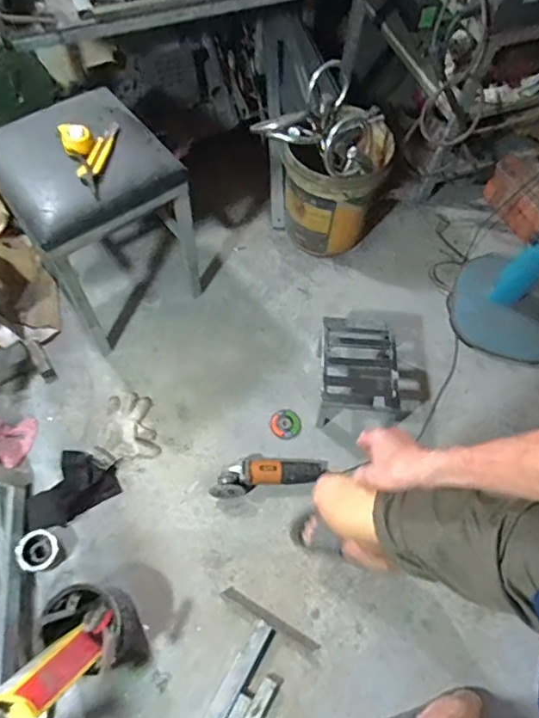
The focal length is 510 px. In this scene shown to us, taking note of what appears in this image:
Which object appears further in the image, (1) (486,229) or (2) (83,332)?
(1) (486,229)

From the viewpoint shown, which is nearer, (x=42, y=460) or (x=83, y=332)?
(x=42, y=460)

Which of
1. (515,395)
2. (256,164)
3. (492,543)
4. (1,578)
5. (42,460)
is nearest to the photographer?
(492,543)

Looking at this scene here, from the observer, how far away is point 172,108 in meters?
1.667

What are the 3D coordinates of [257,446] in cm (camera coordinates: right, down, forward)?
(-3.2, 23.8, 138.1)

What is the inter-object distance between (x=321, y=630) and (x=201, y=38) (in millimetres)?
2033

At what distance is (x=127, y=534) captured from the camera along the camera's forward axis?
1280 millimetres

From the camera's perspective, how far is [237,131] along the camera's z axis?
1696mm

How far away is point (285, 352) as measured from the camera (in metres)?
1.494

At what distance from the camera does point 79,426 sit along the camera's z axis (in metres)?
1.389

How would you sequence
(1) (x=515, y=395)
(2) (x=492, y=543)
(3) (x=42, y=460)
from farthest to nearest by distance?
1. (1) (x=515, y=395)
2. (3) (x=42, y=460)
3. (2) (x=492, y=543)

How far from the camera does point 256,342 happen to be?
1.511m

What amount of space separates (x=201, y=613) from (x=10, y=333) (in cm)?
88.5

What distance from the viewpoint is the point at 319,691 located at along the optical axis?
113.6cm

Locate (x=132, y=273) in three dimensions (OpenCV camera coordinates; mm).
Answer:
(-431, -267, 1602)

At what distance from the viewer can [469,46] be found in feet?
4.720

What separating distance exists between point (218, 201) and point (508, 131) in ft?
3.244

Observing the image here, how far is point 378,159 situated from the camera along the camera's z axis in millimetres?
1522

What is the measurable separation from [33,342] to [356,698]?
1.233 m

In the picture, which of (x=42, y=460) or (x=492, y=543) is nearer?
(x=492, y=543)

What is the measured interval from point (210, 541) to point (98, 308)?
77.1cm

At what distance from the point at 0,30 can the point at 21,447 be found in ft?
3.267

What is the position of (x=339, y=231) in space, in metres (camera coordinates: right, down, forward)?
(0.214, -0.390, 1.566)
